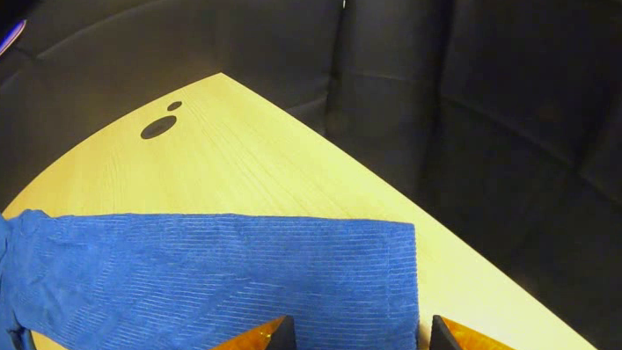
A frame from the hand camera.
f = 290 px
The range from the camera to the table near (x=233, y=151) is 10.9 in.
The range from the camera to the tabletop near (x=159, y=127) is 14.0 in.
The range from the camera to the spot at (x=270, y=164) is 9.9 in.
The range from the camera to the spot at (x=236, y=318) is 5.5 in.
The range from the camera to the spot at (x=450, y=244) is 6.4 in.
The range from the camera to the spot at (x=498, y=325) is 4.5 in.
